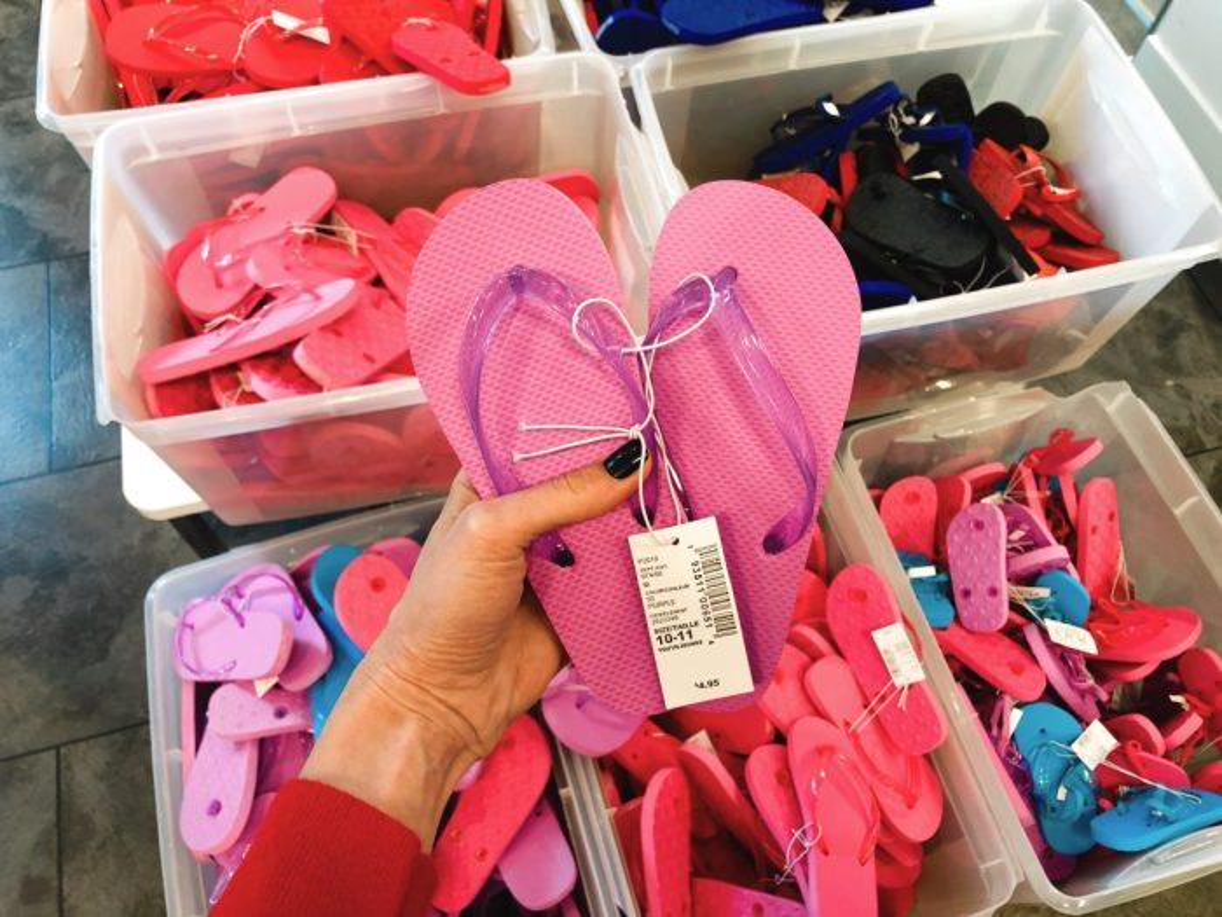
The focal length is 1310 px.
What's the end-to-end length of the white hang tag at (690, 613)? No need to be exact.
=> About 6 cm
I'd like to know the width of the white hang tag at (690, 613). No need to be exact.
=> About 3 cm
